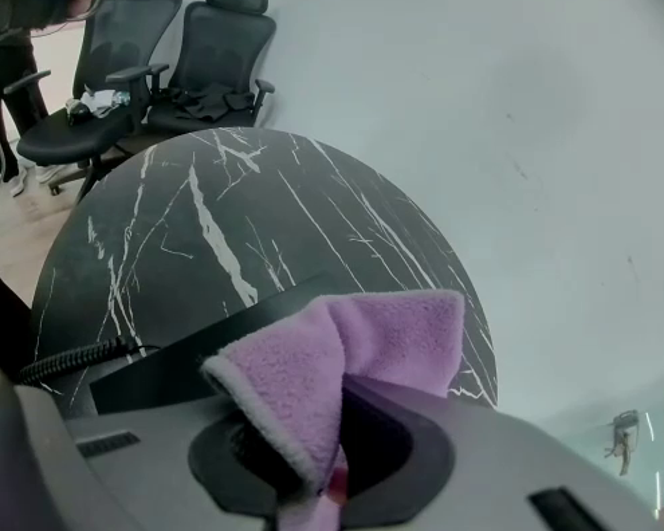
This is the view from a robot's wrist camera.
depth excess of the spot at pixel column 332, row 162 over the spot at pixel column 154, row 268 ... 28.1 cm
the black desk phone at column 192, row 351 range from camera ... 9.7 cm
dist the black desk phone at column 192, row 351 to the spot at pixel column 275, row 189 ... 26.1 cm
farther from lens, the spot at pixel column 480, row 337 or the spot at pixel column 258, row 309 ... the spot at pixel column 480, row 337
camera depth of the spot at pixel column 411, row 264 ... 37.8 cm
